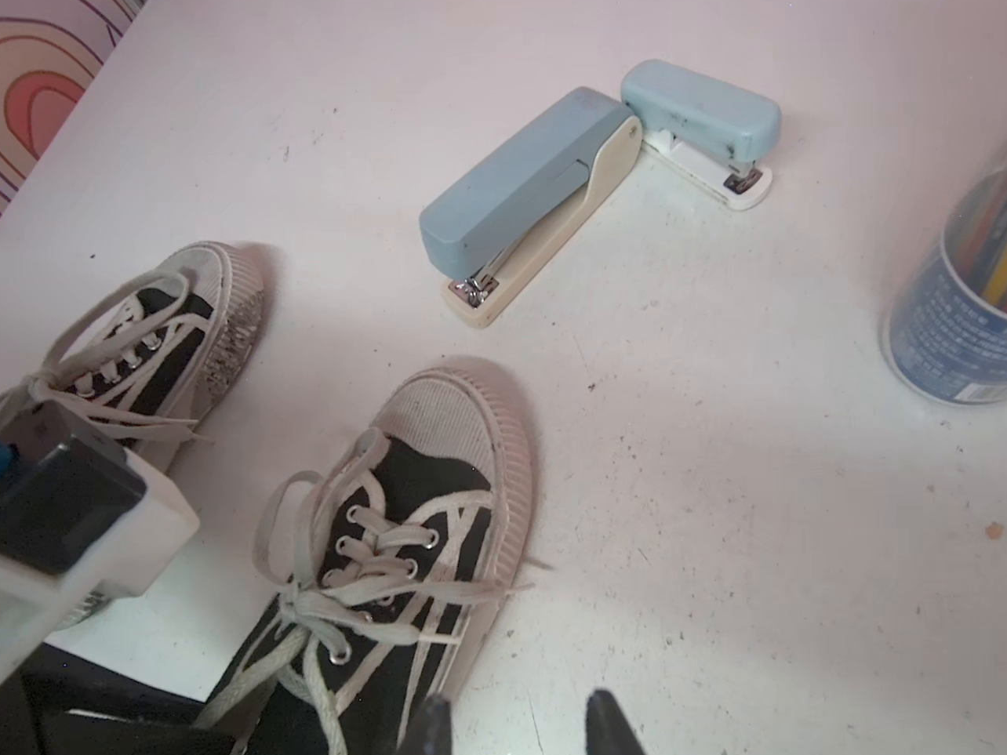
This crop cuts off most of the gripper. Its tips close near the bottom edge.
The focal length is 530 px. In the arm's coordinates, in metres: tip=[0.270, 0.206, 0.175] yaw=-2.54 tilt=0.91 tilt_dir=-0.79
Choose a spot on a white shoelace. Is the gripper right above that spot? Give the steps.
White shoelace: pixel (57, 374)
Where the gripper would land: (605, 698)
Error right in the image ≈ -0.296 m
Error up in the image ≈ 0.151 m
Image right, in the arm's axes = (cos(yaw), sin(yaw)) = (cos(-2.54), sin(-2.54)) = (-0.824, -0.566)
Image up, in the arm's axes = (-sin(yaw), cos(yaw)) = (0.566, -0.824)
Move = error right · image right + error up · image up = -0.296 · (-0.824, -0.566) + 0.151 · (0.566, -0.824) = (0.329, 0.043) m
Goal = tip + move = (0.270, 0.206) + (0.329, 0.043) = (0.599, 0.249) m
Distance to move = √(0.329² + 0.043²) = 0.332 m
Lined up (within 0.02 m)? 0.332 ≥ 0.02, so no
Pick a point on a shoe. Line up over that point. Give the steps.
Shoe: pixel (371, 629)
Where the gripper would land: (605, 698)
Error right in the image ≈ -0.091 m
Error up in the image ≈ 0.024 m
Image right, in the arm's axes = (cos(yaw), sin(yaw)) = (cos(-2.54), sin(-2.54)) = (-0.824, -0.566)
Image up, in the arm's axes = (-sin(yaw), cos(yaw)) = (0.566, -0.824)
Move = error right · image right + error up · image up = -0.091 · (-0.824, -0.566) + 0.024 · (0.566, -0.824) = (0.089, 0.032) m
Goal = tip + move = (0.270, 0.206) + (0.089, 0.032) = (0.359, 0.238) m
Distance to move = √(0.089² + 0.032²) = 0.095 m
Lined up before moving (within 0.02 m)? 0.095 ≥ 0.02, so no
